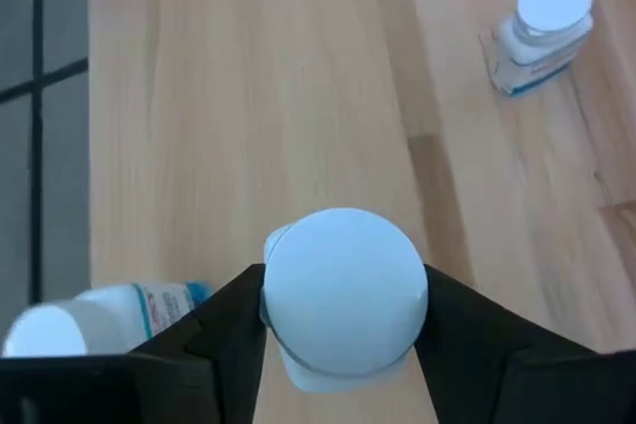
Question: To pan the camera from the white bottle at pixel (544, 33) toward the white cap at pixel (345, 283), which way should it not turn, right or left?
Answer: right

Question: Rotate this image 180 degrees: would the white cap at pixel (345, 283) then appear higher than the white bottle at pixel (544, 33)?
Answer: yes

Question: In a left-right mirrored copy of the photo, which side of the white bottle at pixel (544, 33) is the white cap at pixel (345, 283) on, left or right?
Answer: right

